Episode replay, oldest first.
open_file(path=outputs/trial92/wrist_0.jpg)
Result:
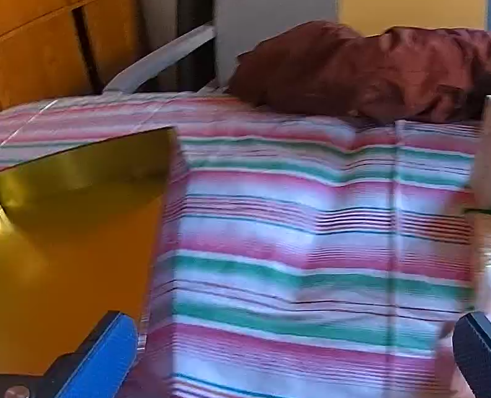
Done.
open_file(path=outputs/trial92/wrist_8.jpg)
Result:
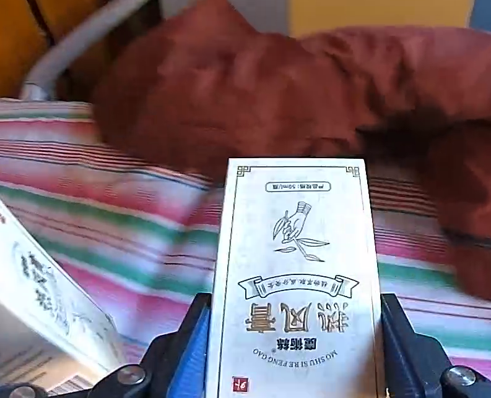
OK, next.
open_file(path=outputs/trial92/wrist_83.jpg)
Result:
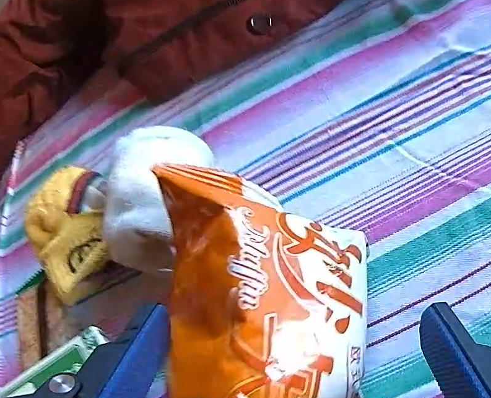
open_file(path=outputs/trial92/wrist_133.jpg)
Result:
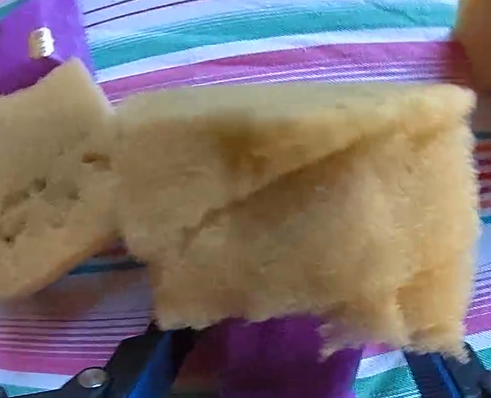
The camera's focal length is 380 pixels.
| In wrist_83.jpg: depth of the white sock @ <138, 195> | 16.4cm |
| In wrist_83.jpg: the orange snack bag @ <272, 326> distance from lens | 9.5cm |
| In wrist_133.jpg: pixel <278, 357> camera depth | 9.1cm |
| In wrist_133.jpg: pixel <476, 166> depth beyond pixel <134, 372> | 3.3cm |
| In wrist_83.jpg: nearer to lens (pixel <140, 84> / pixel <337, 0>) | pixel <337, 0> |
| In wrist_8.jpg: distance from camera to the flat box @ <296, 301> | 10.7cm |
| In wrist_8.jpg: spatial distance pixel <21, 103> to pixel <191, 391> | 64.0cm |
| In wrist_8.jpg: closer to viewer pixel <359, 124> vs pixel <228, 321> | pixel <228, 321> |
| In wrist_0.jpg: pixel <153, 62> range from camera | 86.0cm |
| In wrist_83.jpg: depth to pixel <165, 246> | 16.0cm |
